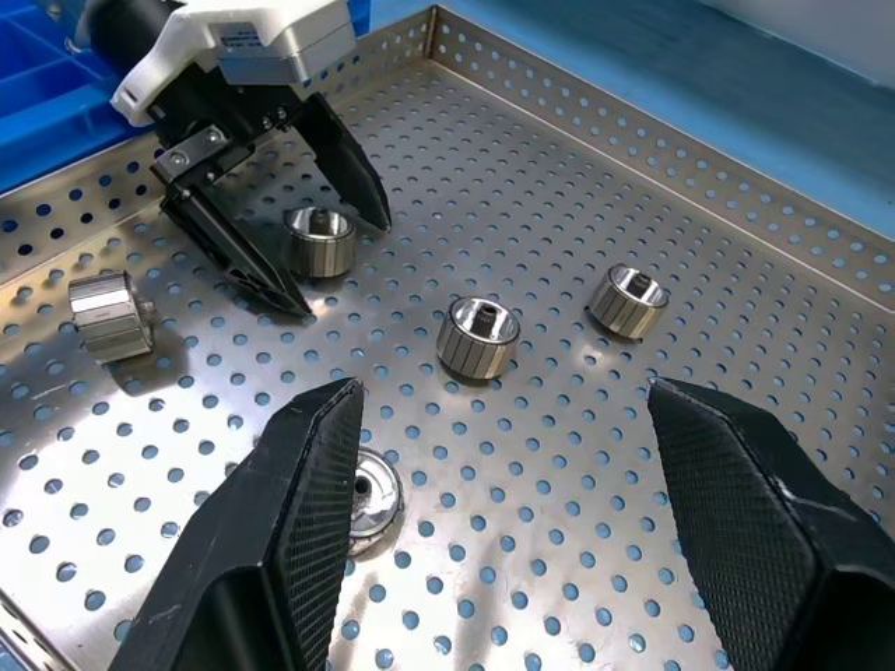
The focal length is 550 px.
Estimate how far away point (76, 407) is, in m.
0.215
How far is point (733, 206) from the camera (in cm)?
36.2
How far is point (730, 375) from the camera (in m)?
0.288
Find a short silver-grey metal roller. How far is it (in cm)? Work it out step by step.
Pixel: (322, 234)
Edge pixels: (320, 208), (320, 277)
Size in pixels = 277 - 208 = 69 px
Actual size ≈ 3.4 cm
Distance = focal length × actual size / size in pixels = 550 × 3.4 / 69 = 27.1 cm
